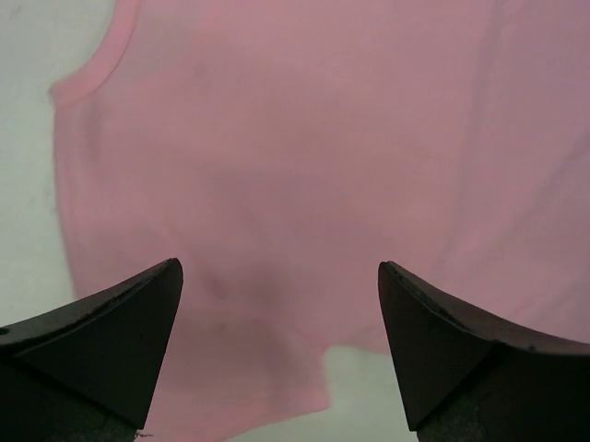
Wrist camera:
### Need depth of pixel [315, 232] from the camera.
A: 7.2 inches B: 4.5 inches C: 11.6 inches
C

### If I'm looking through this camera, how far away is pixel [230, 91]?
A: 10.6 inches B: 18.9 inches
A

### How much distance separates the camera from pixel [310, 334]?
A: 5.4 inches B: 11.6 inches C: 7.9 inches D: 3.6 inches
B

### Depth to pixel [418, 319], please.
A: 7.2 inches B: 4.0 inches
B

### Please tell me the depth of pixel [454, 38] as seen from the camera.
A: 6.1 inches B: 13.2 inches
B

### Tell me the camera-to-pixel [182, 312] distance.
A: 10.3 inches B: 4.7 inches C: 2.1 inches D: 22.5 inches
A

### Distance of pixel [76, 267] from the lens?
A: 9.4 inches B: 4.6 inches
A

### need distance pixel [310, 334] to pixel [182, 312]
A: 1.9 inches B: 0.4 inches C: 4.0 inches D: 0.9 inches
C

